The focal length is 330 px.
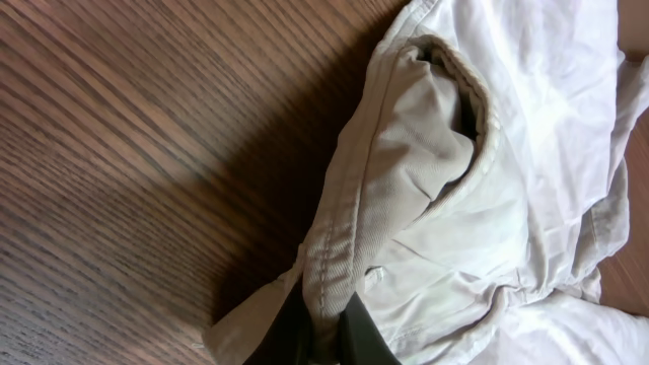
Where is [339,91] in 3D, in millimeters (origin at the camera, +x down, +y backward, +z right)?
(-56, -202, 8)

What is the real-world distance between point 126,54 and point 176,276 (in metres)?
0.108

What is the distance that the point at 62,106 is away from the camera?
0.456 feet

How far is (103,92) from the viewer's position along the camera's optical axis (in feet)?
0.478

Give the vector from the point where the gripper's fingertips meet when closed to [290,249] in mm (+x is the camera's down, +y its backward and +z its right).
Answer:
(5, -97, -20)

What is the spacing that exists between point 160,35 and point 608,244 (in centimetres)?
42.0

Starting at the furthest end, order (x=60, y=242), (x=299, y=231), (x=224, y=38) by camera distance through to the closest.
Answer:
1. (x=299, y=231)
2. (x=224, y=38)
3. (x=60, y=242)

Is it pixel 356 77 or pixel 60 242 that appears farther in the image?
pixel 356 77

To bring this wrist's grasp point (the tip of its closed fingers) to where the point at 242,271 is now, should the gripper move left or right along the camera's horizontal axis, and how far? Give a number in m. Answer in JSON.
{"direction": "left", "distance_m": 0.044}

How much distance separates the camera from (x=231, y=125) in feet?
0.566

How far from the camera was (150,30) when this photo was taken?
0.153 m

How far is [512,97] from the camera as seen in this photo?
0.864 feet

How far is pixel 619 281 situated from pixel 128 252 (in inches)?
20.35

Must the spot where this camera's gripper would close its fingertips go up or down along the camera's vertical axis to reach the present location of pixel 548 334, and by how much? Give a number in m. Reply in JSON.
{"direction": "down", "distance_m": 0.107}

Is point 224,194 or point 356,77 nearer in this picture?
point 224,194

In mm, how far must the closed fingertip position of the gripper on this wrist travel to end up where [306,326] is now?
26

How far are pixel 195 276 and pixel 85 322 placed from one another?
0.049 m

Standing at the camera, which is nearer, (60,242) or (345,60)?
(60,242)

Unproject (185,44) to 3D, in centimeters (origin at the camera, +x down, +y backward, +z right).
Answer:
(-6.8, -16.0, -6.9)

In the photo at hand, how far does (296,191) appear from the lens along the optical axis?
192mm

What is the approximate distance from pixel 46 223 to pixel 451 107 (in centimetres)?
20.0

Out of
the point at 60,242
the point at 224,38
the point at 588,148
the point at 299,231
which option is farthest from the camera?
the point at 588,148

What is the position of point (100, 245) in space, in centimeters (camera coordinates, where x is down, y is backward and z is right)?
(2.8, -14.8, -10.2)

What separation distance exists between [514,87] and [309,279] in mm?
263

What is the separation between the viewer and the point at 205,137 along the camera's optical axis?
167mm

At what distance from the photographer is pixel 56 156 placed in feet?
0.455

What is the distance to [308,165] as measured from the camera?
0.638 ft
